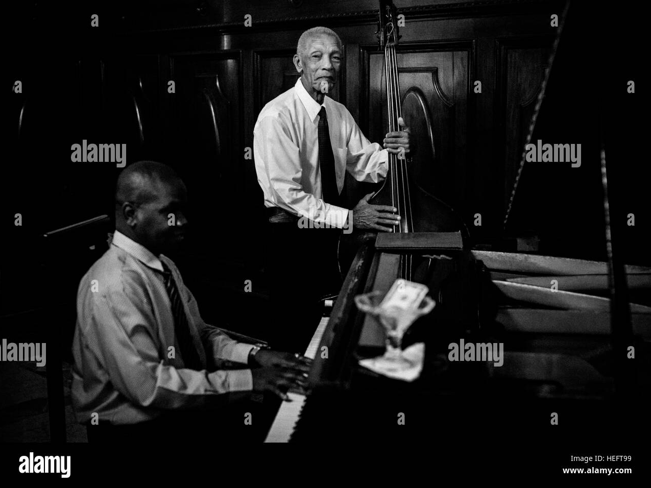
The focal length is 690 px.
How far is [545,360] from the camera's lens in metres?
1.85

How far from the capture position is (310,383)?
4.50 feet

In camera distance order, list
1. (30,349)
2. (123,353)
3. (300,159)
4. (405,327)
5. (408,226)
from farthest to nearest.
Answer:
(30,349), (300,159), (408,226), (123,353), (405,327)

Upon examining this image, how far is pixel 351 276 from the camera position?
2105 mm

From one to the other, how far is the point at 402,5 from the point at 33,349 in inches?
124

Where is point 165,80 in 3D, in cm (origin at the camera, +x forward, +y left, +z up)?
(503, 116, 119)

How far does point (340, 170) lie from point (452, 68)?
3.06 feet

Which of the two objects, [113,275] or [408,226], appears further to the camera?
[408,226]

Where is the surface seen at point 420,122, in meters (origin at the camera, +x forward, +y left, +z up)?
(4.21, -0.58, 0.74)

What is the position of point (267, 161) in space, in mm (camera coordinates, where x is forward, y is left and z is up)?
(3457, 290, 411)

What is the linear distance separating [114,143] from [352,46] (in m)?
2.17

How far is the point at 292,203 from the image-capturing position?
339cm

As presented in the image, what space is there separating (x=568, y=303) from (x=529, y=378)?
29.8 inches

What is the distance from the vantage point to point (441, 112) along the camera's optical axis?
4.16 meters

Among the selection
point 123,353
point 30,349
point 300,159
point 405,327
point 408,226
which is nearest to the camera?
point 405,327

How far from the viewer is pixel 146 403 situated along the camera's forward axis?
1801 millimetres

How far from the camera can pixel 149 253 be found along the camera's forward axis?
2.01 meters

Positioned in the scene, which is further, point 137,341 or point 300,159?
point 300,159

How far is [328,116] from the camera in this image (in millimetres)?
3846

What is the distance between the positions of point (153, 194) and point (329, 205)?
149cm

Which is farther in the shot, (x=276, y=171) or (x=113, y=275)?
(x=276, y=171)

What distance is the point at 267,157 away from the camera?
3.46 meters

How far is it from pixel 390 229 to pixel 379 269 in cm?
87
